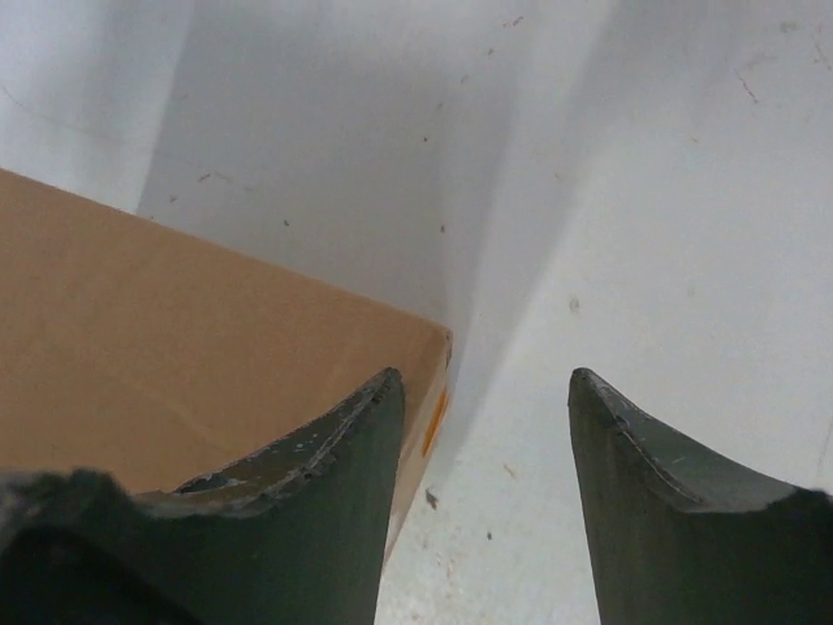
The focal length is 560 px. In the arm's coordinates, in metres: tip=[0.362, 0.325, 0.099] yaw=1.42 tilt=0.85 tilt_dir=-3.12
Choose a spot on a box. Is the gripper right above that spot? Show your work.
Box: at (138, 352)
Where the gripper would land: (527, 343)
Offset right in the image ≈ -0.096 m
Offset up in the image ≈ 0.008 m
Image right, in the arm's axes = (cos(yaw), sin(yaw)) = (cos(1.42), sin(1.42)) = (0.150, 0.989)
Image up, in the arm's axes = (-sin(yaw), cos(yaw)) = (-0.989, 0.150)
Move = offset right * image right + offset up * image up = -0.096 * (0.150, 0.989) + 0.008 * (-0.989, 0.150) = (-0.022, -0.094) m
New position = tip + move = (0.362, 0.325) + (-0.022, -0.094) = (0.340, 0.231) m
Distance to move = sqrt((-0.022)^2 + (-0.094)^2) = 0.097 m
Lined up (within 0.02 m)? 0.097 >= 0.02, so no
